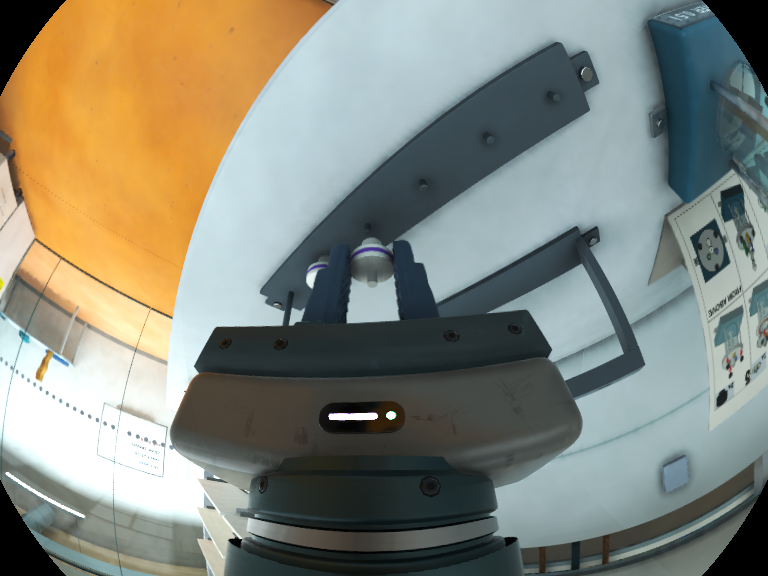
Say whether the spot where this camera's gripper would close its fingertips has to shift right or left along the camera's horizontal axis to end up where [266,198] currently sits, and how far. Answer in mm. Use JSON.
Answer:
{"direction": "left", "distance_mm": 74}

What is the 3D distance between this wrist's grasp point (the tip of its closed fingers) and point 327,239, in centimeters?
4.5

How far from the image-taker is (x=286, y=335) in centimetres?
7.5

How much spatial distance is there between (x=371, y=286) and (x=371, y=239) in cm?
3.1

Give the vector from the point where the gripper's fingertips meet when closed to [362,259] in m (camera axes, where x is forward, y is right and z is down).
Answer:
(-0.019, -0.004, 0.004)

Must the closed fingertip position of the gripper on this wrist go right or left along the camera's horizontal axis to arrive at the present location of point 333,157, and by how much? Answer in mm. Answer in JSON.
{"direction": "left", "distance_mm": 23}

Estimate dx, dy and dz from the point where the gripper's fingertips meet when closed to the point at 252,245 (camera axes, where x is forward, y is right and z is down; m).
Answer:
(0.031, -0.101, -0.015)

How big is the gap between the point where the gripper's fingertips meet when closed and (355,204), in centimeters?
3.6

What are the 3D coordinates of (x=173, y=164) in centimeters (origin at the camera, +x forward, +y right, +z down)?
(86.8, -103.2, -60.6)

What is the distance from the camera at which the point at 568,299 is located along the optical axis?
0.291 metres

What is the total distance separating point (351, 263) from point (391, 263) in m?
0.023

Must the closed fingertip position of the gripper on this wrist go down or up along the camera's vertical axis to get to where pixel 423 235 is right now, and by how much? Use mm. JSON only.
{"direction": "up", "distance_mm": 21}

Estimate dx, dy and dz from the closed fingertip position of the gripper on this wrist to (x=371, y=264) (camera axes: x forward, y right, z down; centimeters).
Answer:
(-1.6, 0.1, 0.7)

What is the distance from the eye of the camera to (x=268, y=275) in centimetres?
22.6

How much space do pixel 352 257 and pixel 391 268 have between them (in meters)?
0.024

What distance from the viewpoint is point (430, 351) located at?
0.222ft

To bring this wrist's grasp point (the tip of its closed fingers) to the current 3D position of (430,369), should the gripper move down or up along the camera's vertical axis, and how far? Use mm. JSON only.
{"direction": "down", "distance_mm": 41}

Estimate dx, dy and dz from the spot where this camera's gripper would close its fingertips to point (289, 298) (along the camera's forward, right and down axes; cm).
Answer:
(6.9, -8.1, 3.0)

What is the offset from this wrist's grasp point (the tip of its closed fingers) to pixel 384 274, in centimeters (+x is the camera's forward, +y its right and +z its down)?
(-0.8, 0.8, 1.2)

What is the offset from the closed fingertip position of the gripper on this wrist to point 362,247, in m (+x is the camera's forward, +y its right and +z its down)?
(-0.015, -0.005, -0.003)
